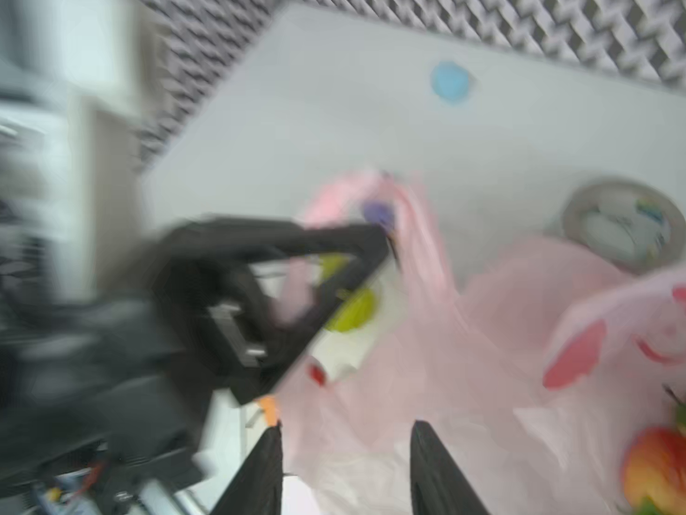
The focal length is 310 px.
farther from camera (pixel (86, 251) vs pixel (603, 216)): pixel (603, 216)
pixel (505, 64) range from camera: 0.481 m
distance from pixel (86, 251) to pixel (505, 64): 0.570 m
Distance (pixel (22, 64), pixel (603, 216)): 0.459 m
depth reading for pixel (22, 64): 0.074 m
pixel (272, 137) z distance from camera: 0.506 m
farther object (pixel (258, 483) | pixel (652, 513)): pixel (652, 513)
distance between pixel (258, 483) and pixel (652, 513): 0.344 m
